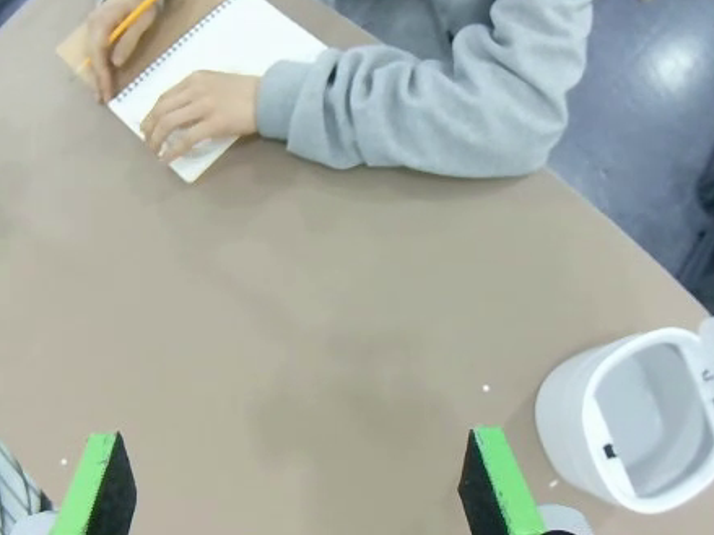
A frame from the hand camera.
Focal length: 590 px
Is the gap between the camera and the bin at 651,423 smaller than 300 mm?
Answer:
No.
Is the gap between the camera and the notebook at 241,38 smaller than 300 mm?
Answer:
No.
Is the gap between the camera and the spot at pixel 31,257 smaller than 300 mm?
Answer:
No.
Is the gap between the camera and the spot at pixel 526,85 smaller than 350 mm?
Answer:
No.
